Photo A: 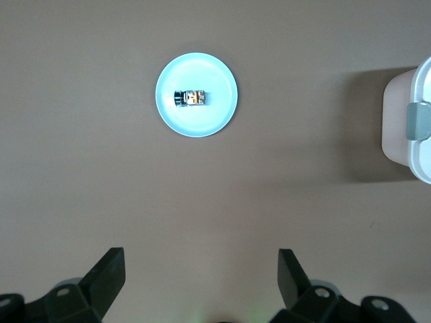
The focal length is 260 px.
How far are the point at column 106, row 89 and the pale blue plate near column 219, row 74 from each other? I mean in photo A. 26.7 centimeters
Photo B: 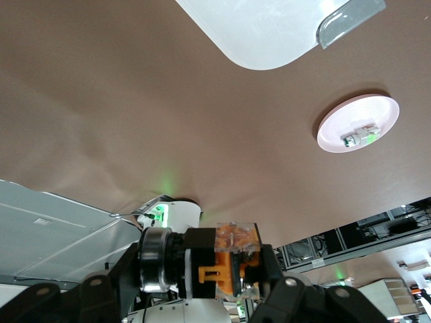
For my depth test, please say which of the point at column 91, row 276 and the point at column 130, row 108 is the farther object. The point at column 130, row 108
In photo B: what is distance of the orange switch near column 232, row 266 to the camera 13.1 centimeters
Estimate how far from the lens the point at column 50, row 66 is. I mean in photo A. 60.4 centimeters
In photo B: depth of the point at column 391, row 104 56.0 centimeters
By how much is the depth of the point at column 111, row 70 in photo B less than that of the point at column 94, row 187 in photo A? 21.0 centimeters
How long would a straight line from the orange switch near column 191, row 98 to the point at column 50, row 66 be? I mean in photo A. 34.6 centimeters
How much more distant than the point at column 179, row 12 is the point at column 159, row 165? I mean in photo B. 28.5 centimeters
